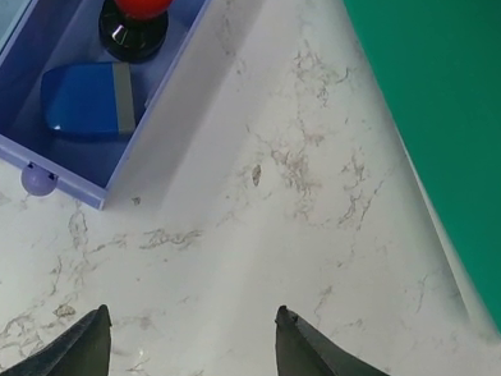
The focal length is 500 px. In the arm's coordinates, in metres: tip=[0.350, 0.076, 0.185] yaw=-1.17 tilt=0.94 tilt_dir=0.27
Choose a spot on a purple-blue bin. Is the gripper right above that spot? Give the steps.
Purple-blue bin: pixel (56, 31)
Where the gripper would land: (147, 302)
Error right in the image: about -0.055 m
Error up in the image: about 0.160 m
Image right, in the arm's axes = (cos(yaw), sin(yaw)) = (cos(-1.17), sin(-1.17)) = (0.390, -0.921)
Image up, in the arm's axes = (-sin(yaw), cos(yaw)) = (0.921, 0.390)
Move = error right * image right + error up * image up = -0.055 * (0.390, -0.921) + 0.160 * (0.921, 0.390) = (0.126, 0.113) m
New position = tip + move = (0.350, 0.076) + (0.126, 0.113) = (0.476, 0.189) m
Length of the move = sqrt(0.126^2 + 0.113^2) = 0.169 m
Lined up (within 0.02 m)? 0.169 >= 0.02, so no
